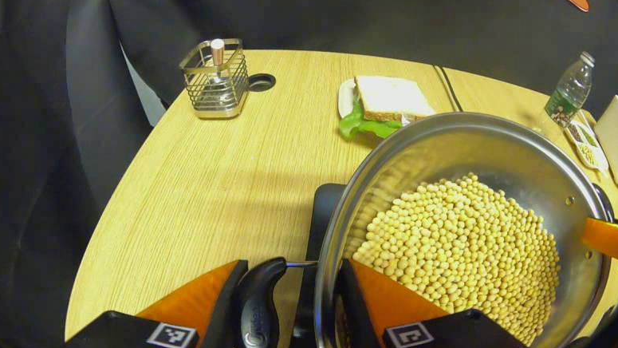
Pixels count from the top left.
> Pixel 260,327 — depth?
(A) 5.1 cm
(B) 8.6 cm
B
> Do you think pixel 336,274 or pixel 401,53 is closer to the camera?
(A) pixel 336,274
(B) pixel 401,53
A
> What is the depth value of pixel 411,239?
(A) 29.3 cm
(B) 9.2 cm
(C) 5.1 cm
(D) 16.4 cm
D
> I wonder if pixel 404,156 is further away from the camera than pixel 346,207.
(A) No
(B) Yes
B
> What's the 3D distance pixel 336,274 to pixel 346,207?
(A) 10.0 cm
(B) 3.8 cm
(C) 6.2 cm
B
